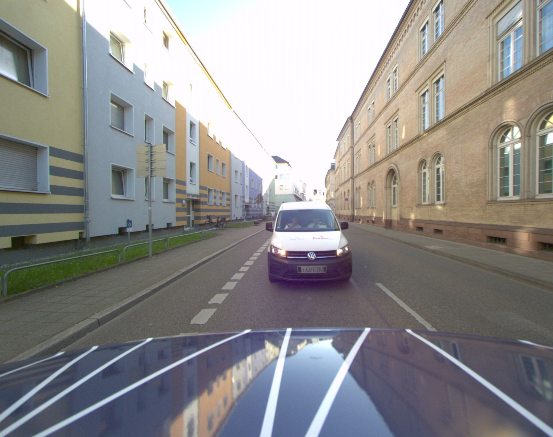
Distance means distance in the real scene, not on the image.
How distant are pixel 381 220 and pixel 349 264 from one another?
17.2 metres

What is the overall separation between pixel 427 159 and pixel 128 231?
14998 mm

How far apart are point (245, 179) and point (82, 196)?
71.8ft

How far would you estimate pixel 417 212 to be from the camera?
44.5 feet

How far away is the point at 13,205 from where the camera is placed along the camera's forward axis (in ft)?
20.6

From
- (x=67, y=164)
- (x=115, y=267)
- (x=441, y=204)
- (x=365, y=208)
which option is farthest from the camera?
(x=365, y=208)

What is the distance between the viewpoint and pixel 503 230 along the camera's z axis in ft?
25.1

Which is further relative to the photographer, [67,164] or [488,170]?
[488,170]

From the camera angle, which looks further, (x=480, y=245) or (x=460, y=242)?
(x=460, y=242)

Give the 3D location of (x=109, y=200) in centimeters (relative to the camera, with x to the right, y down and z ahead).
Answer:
(-640, -72, 936)

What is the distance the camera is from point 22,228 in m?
6.49

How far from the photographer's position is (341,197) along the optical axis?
38.7 meters

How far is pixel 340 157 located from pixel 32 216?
3851 cm

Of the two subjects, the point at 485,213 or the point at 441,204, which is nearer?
the point at 485,213

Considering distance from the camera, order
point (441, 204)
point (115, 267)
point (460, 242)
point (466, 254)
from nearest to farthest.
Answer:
point (115, 267) < point (466, 254) < point (460, 242) < point (441, 204)

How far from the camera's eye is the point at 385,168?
1887cm

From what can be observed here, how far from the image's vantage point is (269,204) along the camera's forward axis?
45078mm

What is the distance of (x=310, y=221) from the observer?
6480 millimetres

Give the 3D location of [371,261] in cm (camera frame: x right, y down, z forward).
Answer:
(312, 140, 743)

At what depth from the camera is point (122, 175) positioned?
10475 mm

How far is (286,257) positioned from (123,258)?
6.06 metres

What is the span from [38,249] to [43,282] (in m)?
2.63

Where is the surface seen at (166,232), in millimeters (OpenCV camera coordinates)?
(-6054, 766, 13338)
